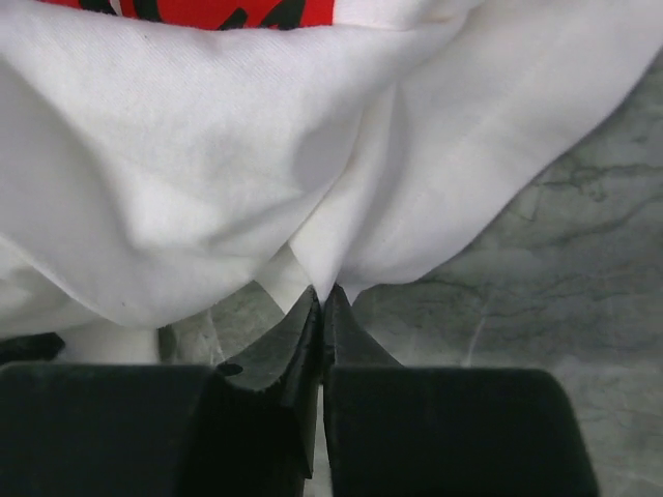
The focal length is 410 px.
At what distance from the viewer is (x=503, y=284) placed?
0.489 ft

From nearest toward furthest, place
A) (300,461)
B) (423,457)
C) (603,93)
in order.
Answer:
1. (423,457)
2. (300,461)
3. (603,93)

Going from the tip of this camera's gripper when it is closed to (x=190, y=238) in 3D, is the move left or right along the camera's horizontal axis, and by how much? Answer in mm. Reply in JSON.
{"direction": "left", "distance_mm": 39}

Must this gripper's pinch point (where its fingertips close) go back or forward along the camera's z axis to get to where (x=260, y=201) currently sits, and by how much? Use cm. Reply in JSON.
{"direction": "back", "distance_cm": 3.3}

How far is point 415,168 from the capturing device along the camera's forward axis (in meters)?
0.135

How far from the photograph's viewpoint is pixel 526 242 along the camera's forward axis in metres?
0.143

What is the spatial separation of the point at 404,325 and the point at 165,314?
0.090 metres

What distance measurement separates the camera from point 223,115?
100 mm

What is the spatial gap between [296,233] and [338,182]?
0.86 inches

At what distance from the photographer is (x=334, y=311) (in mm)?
116

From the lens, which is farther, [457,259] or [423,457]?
[457,259]

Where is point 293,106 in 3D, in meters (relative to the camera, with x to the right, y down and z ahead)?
(-0.011, -0.034, 0.098)

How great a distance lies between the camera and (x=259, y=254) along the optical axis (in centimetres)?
13.4

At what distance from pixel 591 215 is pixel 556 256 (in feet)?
0.056

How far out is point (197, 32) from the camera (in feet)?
0.331

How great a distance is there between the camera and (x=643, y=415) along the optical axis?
149mm

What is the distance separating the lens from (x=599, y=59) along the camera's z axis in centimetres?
11.6

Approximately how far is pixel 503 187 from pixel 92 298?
13.5 cm

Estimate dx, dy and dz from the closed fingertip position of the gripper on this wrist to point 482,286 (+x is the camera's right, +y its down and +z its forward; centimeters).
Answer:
(5.8, -0.4, 0.2)

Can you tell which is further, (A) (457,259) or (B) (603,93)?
(A) (457,259)

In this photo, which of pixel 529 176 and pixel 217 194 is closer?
pixel 217 194

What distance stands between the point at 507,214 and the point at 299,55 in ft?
0.291

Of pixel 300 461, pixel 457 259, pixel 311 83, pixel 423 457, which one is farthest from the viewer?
pixel 457 259

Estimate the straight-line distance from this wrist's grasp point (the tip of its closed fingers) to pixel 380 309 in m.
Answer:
0.028

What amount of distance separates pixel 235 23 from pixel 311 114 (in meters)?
0.055

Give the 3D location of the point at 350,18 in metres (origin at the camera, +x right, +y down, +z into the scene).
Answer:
(0.003, -0.059, 0.105)

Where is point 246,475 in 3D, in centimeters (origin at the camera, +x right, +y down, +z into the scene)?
(-1.1, 2.7, 4.7)
